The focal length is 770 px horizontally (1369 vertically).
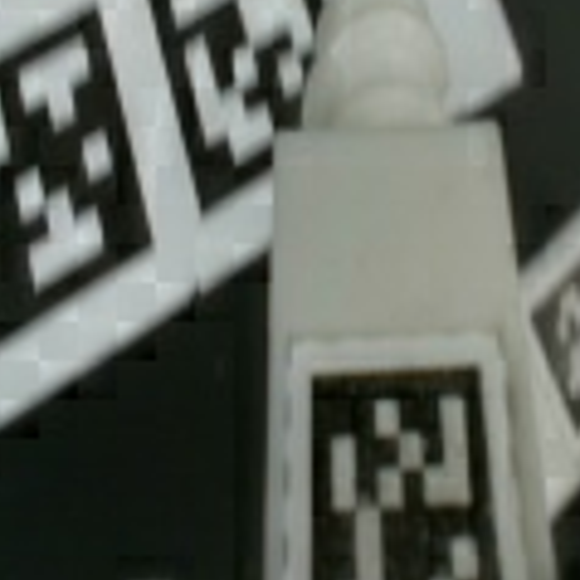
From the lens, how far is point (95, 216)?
215 millimetres

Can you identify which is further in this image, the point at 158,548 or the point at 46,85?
the point at 46,85

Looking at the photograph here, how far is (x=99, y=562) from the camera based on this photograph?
0.647 ft

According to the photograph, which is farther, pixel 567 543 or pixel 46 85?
pixel 46 85

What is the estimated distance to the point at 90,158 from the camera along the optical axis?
218mm

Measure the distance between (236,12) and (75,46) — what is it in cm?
4.6

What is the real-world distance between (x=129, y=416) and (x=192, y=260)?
0.028 metres

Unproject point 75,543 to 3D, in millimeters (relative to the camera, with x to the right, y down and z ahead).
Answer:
(-53, 35, 198)

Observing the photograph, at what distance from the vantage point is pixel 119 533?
0.199 meters

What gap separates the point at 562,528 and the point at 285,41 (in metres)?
0.110

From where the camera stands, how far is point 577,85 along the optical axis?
0.740ft

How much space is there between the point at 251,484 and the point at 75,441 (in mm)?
45

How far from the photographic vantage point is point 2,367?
206 millimetres

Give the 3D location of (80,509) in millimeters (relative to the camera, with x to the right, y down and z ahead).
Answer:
(-52, 31, 200)

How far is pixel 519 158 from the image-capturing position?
220mm

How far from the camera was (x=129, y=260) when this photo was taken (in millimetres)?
212

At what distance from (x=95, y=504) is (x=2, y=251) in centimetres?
4.7

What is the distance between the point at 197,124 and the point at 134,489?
6.0 centimetres

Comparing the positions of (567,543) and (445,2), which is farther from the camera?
(445,2)

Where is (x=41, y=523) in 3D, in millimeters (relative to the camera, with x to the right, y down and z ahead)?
(-61, 32, 199)

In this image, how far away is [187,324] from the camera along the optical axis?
0.687 ft
